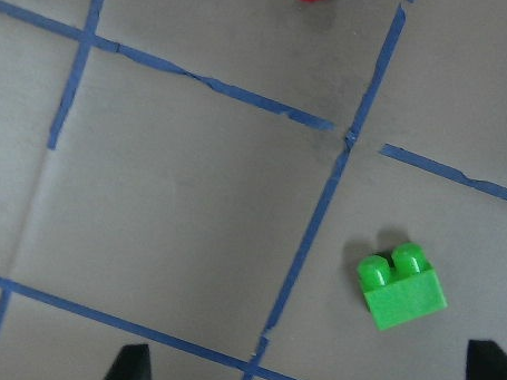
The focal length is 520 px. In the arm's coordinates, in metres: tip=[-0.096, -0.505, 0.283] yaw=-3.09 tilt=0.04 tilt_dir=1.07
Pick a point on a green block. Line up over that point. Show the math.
Green block: at (405, 291)
Where the gripper would land: (288, 185)
Gap right in the picture ≈ 0.096 m
Gap up in the picture ≈ -0.088 m
Picture right, in the arm's axes = (cos(yaw), sin(yaw)) = (cos(-3.09), sin(-3.09)) = (-0.999, -0.052)
Picture up, in the arm's axes = (-sin(yaw), cos(yaw)) = (0.052, -0.999)
Move = gap right × picture right + gap up × picture up = 0.096 × (-0.999, -0.052) + (-0.088) × (0.052, -0.999) = (-0.100, 0.083) m
New position = tip + move = (-0.096, -0.505) + (-0.100, 0.083) = (-0.196, -0.422) m
Length of the move = √((-0.100)² + 0.083²) = 0.130 m
Lined up before moving (within 0.02 m)? 0.130 ≥ 0.02, so no
